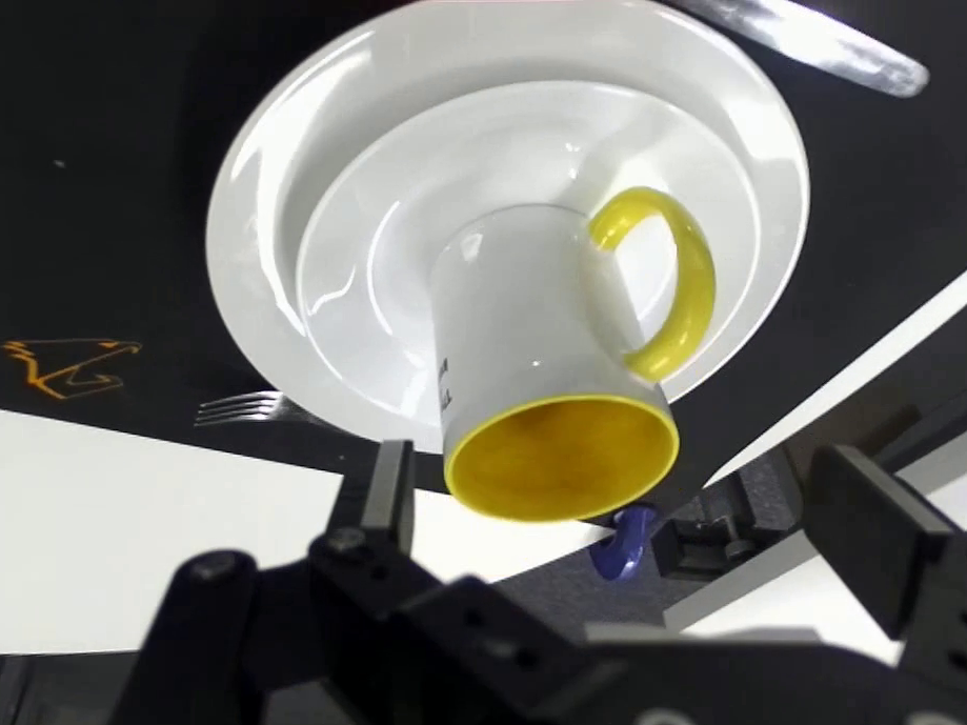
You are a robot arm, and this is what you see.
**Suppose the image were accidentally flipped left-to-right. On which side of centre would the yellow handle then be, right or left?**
left

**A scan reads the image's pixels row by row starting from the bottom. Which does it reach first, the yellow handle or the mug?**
the mug

